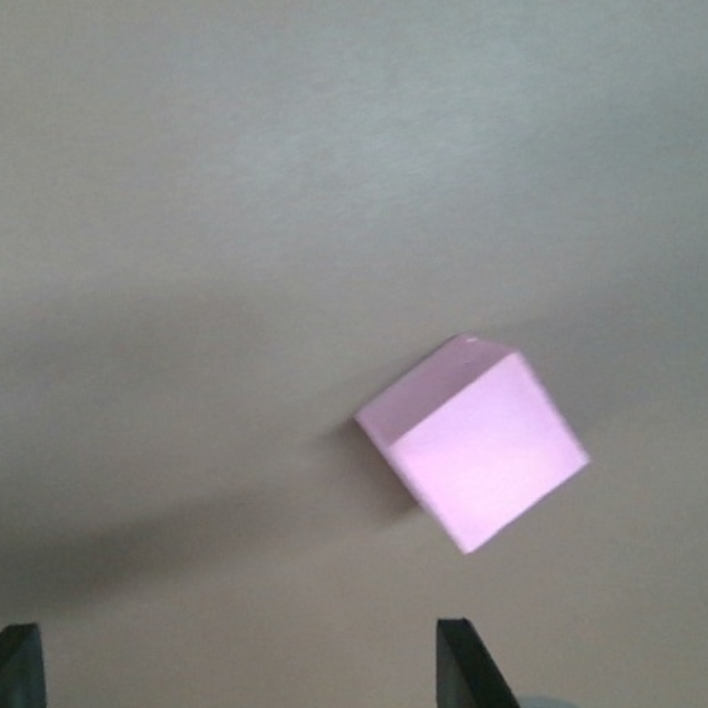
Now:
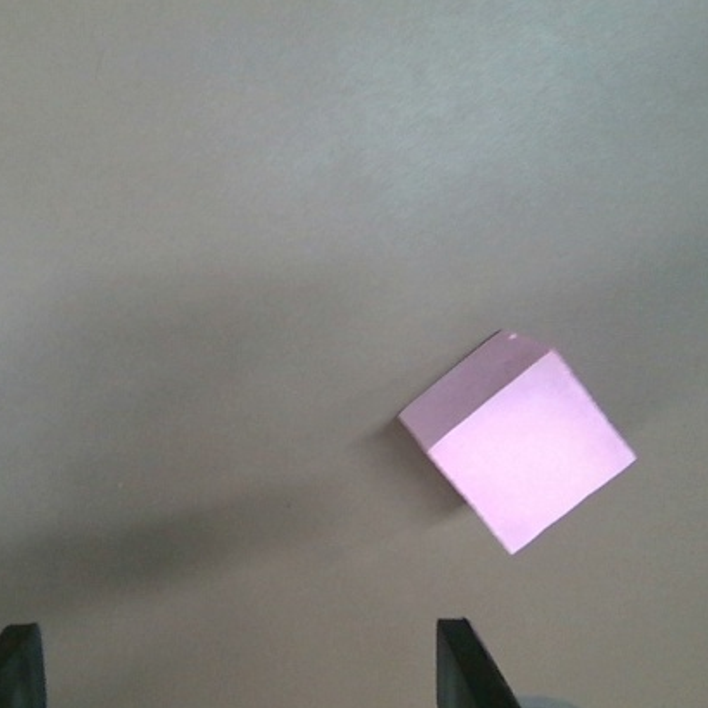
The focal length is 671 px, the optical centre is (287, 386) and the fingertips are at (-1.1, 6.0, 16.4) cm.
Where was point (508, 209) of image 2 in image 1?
[471, 215]
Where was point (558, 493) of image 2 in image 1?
[516, 492]
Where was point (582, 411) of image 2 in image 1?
[540, 414]
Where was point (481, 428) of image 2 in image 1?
[439, 429]
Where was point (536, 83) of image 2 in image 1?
[502, 96]
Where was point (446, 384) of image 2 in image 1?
[404, 385]
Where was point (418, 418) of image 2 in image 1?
[375, 418]
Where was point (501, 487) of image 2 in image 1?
[458, 487]
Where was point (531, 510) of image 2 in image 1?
[487, 509]
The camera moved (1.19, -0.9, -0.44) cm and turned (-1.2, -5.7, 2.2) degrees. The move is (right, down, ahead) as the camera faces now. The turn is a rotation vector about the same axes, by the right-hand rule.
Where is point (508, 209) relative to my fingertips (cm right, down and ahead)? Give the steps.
In image 1: (471, 215)
Lens distortion: small
Corrected for the turn = (471, 215) rotated by (1.2, 5.7, -2.2) degrees = (539, 186)
Disparity in x = 539 - 508 = 31 px
Pixels from centre = 539 - 287 = 252 px
Depth = (focal length * move right - pixels from centre * move ahead) / disparity = (671 * 1.19 - 252 * (-0.44)) / 31 = (798.49 - (-110.88)) / 31 = 909.37 / 31 = 29.3 cm
Right of the camera = (x - centre x) * depth / focal length = (508 - 287) * 29.3 / 671 = 9.7 cm
Down from the camera = (y - centre y) * depth / focal length = (209 - 386) * 29.3 / 671 = -7.7 cm
Offset = (right, down, depth) - fingertips = (9.7, -7.7, 29.3) - (-1.1, 6.0, 16.4) = (10.8, -13.7, 12.9) cm
If I closed now, would that point be between the fingertips? no
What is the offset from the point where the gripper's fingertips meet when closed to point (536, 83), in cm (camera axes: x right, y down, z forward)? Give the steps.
In image 1: (502, 96)
Lens distortion: small
Corrected for the turn = (502, 96) rotated by (1.2, 5.7, -2.2) degrees = (568, 58)
Disparity in x = 568 - 536 = 32 px
Pixels from centre = 568 - 287 = 281 px
Depth = (focal length * move right - pixels from centre * move ahead) / disparity = (671 * 1.19 - 281 * (-0.44)) / 32 = (798.49 - (-123.64)) / 32 = 922.13 / 32 = 28.8 cm
Right of the camera = (x - centre x) * depth / focal length = (536 - 287) * 28.8 / 671 = 10.7 cm
Down from the camera = (y - centre y) * depth / focal length = (83 - 386) * 28.8 / 671 = -13.0 cm
Offset = (right, down, depth) - fingertips = (10.7, -13.0, 28.8) - (-1.1, 6.0, 16.4) = (11.8, -19.0, 12.4) cm
If I closed now, would that point be between the fingertips? no
